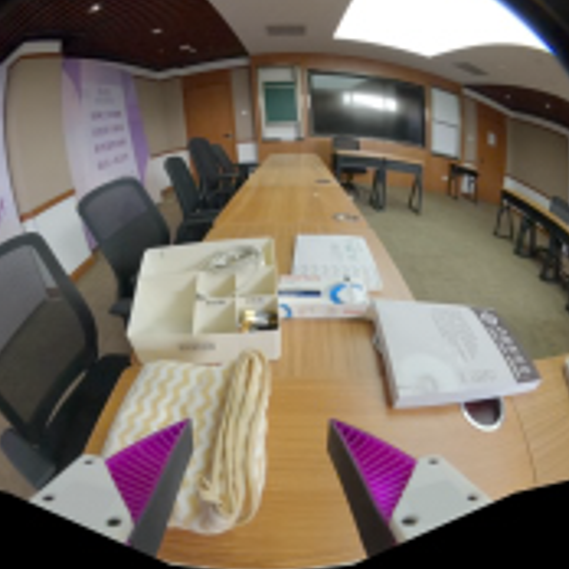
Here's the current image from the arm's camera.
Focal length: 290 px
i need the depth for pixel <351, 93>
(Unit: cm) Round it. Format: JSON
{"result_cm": 424}
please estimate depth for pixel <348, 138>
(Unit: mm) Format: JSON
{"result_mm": 4177}
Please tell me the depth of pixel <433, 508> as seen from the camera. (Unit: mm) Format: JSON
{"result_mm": 58}
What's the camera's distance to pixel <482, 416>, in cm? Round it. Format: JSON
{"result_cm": 28}
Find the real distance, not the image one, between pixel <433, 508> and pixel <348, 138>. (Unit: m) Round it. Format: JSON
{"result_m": 4.91}
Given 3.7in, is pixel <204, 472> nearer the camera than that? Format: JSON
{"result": false}
